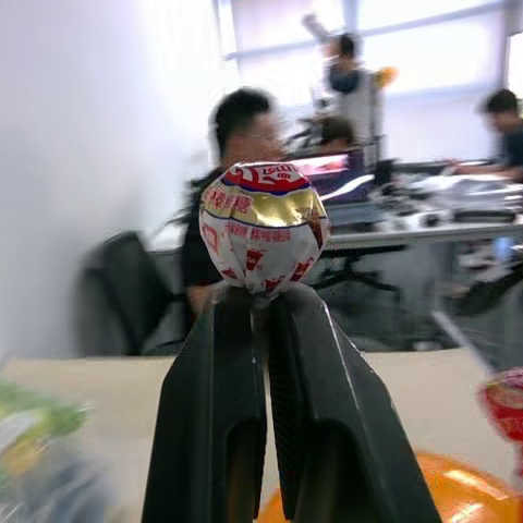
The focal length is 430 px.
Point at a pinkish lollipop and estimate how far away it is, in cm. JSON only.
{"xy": [262, 226], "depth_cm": 8.2}
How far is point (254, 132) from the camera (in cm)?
105.1
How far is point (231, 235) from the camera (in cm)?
8.4
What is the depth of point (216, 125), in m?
1.104
